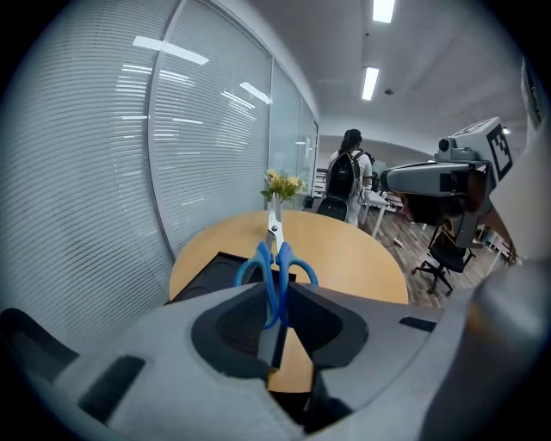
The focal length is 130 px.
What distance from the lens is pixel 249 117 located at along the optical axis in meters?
0.915

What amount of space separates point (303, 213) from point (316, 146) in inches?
127.05

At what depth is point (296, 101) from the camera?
5.250 feet

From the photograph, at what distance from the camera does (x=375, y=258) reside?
48.1 cm

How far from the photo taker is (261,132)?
110.8 centimetres

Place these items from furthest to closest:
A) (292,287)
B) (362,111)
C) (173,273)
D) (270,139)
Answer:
(362,111) > (270,139) > (173,273) > (292,287)

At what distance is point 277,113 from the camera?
4.121ft

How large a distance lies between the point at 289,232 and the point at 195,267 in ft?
1.589

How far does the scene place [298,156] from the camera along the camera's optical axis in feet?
7.057

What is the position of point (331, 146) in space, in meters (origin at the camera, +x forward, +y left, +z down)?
(3.791, -1.846, -2.422)

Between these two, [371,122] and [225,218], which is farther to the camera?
[371,122]

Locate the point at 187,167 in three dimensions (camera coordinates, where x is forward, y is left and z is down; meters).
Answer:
(0.611, 0.485, -0.290)

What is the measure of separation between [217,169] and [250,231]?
0.485 meters

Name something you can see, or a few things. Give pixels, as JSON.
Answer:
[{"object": "flower vase", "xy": [274, 207]}]

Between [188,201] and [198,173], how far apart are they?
17.3 centimetres

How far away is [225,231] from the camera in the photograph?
0.719 meters

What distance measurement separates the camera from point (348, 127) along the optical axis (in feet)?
9.902

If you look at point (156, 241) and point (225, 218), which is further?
point (225, 218)
